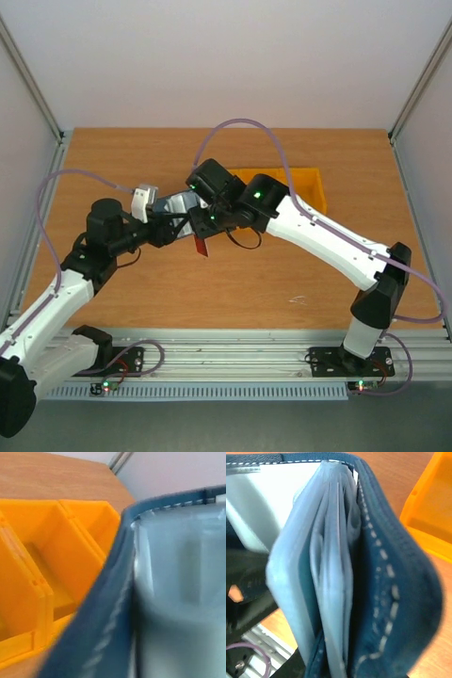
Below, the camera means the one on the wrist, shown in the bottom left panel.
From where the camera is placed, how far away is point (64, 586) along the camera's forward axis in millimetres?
447

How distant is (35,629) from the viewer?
310 millimetres

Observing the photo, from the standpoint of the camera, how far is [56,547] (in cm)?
44.8

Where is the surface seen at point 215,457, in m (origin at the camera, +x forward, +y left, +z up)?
(0.762, -0.231, 0.241)

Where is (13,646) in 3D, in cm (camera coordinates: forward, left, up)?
(29.0, 9.7, -7.9)

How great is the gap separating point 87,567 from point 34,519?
0.10 meters

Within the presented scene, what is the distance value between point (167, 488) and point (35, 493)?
1.266 feet

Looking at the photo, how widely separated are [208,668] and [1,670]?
301 mm

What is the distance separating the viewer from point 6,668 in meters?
0.31

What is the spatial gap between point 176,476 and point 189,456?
0.05 meters

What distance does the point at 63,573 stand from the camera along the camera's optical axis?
446 millimetres

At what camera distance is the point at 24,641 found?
0.988 feet

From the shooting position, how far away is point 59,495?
24.39 inches

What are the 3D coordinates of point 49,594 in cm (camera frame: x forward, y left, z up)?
(31.2, 6.5, -3.0)

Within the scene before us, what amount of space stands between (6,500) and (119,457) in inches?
22.74

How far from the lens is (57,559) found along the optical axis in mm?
451

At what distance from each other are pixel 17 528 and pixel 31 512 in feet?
0.10

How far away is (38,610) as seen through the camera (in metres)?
0.31
